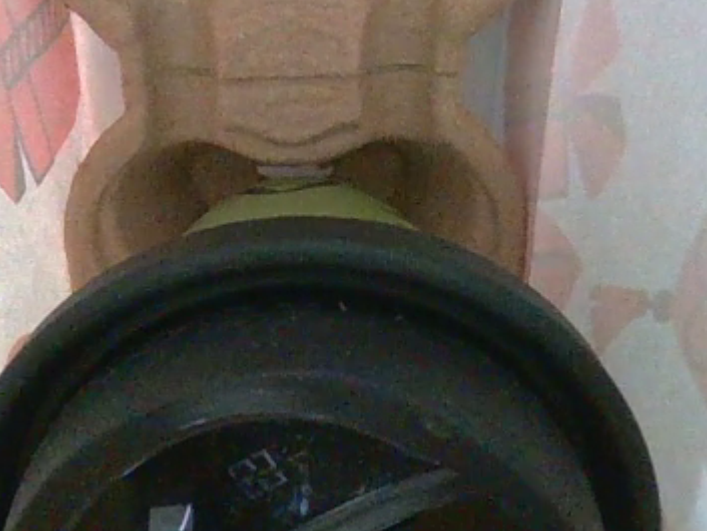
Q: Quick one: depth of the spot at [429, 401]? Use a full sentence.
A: The picture puts the spot at [429, 401] at a depth of 75 mm.
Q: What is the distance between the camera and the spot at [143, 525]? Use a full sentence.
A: The spot at [143, 525] has a depth from the camera of 77 mm.
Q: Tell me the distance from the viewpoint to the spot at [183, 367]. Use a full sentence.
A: The camera sees the spot at [183, 367] at a depth of 77 mm.
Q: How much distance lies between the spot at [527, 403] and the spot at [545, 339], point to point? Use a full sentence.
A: The spot at [527, 403] and the spot at [545, 339] are 7 mm apart.
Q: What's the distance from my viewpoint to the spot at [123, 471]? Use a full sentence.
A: The distance between the lens and the spot at [123, 471] is 73 mm.
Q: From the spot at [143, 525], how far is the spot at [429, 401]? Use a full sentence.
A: Measured in 3D, the distance from the spot at [143, 525] to the spot at [429, 401] is 32 mm.
